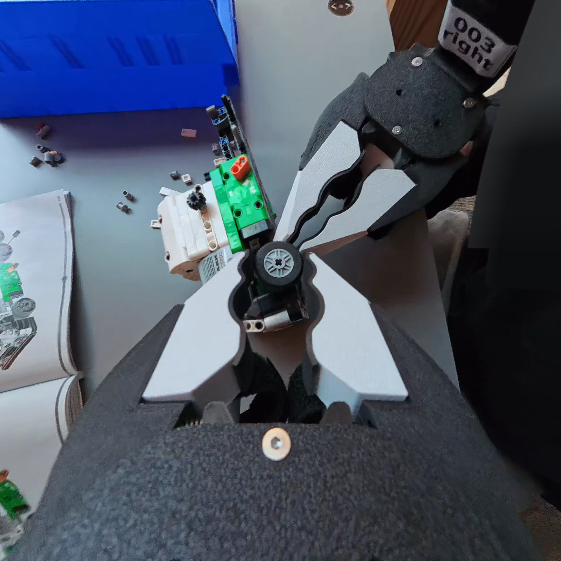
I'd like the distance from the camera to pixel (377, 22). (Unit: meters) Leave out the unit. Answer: 0.316
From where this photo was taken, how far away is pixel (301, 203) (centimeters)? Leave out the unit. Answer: 15.8
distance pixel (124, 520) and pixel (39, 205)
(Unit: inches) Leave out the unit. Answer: 12.8
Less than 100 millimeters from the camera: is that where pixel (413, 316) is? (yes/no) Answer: No
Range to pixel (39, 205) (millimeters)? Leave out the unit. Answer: 244
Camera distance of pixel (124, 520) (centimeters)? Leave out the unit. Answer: 4.0
